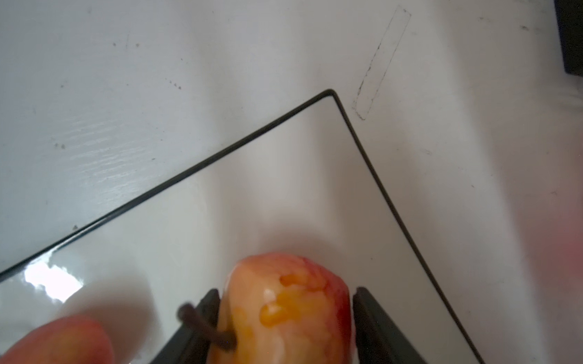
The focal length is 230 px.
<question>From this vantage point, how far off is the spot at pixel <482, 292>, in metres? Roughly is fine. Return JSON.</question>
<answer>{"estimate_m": 0.16}</answer>
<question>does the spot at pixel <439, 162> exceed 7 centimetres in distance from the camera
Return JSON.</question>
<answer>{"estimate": true}</answer>
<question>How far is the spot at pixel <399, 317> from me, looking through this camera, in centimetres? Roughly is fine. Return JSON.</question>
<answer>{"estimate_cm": 13}</answer>
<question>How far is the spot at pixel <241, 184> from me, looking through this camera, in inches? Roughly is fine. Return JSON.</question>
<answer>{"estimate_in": 5}</answer>
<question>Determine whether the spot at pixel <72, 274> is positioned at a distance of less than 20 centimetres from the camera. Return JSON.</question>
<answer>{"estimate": true}</answer>
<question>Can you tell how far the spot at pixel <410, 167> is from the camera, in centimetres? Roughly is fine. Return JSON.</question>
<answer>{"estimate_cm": 16}</answer>
